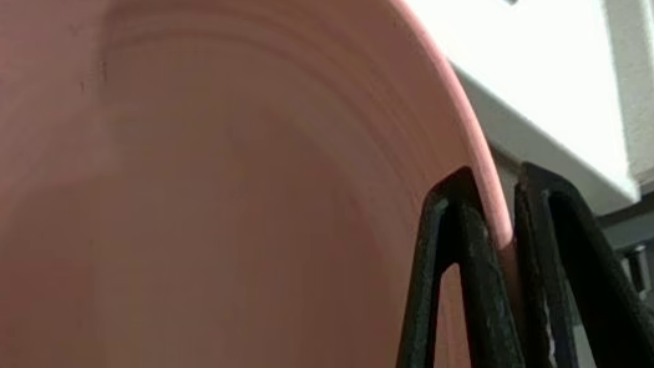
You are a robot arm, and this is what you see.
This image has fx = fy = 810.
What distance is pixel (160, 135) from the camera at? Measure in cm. 18.9 cm
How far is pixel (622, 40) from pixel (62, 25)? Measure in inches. 26.1 in
